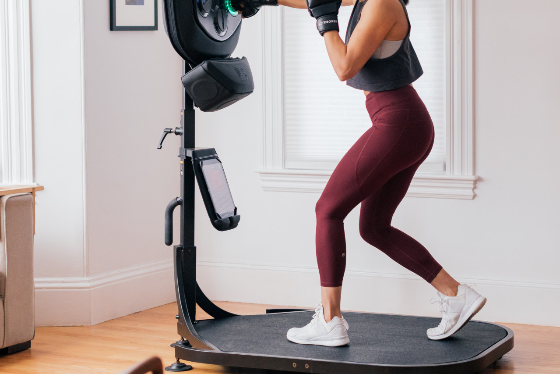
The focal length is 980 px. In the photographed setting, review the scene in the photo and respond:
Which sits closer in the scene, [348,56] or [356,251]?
[348,56]

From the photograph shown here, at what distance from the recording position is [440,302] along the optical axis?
3.99 meters

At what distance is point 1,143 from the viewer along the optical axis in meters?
4.85

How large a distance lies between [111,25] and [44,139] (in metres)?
0.65

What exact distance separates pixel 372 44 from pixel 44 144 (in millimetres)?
1921

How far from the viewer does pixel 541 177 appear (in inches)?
180

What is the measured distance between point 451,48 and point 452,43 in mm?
28

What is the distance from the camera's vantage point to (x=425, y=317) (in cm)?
432

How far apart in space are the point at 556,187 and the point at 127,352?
2088 millimetres

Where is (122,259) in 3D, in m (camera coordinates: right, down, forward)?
(-0.79, 0.36, 5.01)

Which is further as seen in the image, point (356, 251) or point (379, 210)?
point (356, 251)

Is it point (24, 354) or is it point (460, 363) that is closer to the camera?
point (460, 363)

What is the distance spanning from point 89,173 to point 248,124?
90 cm

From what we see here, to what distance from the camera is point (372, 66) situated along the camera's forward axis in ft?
12.4

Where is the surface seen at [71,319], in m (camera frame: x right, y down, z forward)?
(-1.01, 0.64, 4.82)

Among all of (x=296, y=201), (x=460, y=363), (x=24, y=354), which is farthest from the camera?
(x=296, y=201)

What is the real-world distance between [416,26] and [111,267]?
1.93 meters

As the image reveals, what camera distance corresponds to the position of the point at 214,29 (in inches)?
152

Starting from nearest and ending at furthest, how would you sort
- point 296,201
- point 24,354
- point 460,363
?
1. point 460,363
2. point 24,354
3. point 296,201

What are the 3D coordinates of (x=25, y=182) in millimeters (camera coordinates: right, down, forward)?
(-1238, -23, 4813)

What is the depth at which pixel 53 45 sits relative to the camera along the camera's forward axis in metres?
4.75

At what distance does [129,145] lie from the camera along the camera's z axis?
16.4 feet

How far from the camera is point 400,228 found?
4.92 meters
